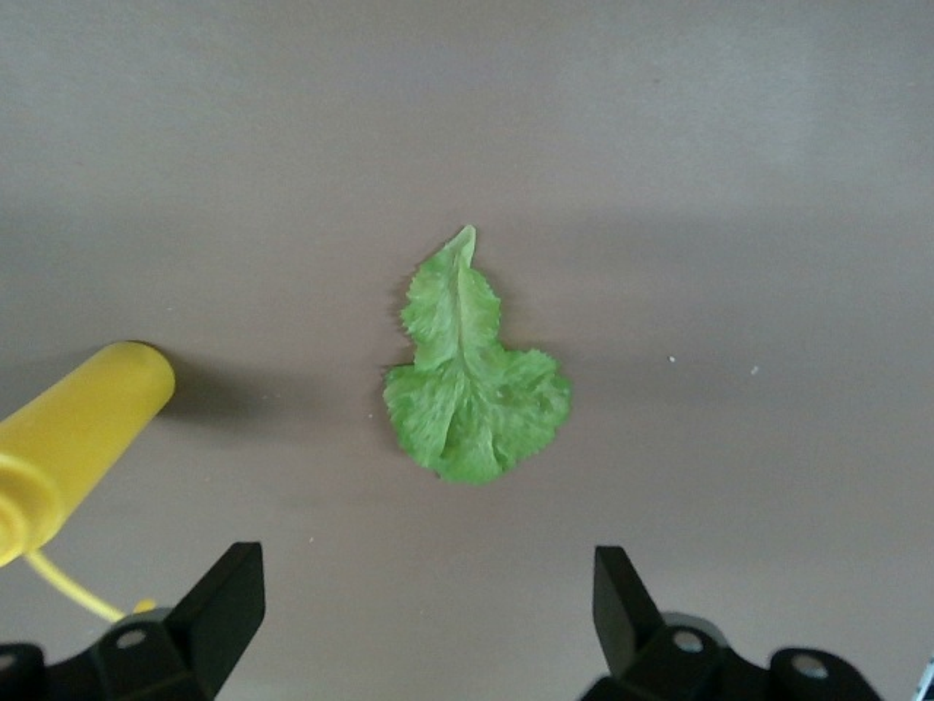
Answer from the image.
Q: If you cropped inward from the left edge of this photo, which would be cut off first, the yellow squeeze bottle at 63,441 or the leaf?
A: The yellow squeeze bottle
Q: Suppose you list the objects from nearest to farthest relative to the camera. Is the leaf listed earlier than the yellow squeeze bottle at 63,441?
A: No
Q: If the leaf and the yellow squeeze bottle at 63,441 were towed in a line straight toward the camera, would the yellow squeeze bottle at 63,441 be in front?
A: Yes
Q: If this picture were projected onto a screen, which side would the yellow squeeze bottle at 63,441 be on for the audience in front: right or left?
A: Left
